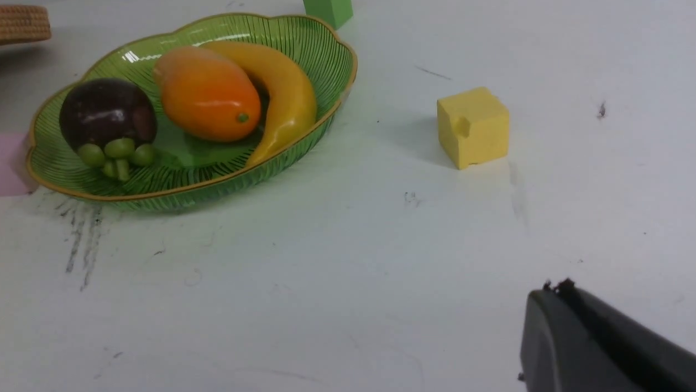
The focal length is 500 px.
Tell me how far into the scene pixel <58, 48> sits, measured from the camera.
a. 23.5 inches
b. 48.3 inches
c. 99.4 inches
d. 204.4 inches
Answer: a
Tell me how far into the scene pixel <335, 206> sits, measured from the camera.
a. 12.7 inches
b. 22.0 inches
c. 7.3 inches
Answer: a
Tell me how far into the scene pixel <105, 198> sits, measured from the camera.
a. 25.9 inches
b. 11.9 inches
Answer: b
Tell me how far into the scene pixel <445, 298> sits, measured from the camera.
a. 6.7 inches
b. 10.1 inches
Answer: b
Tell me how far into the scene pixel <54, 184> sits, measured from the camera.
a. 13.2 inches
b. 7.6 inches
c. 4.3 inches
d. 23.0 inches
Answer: a
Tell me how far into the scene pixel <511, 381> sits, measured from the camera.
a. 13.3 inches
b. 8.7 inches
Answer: b
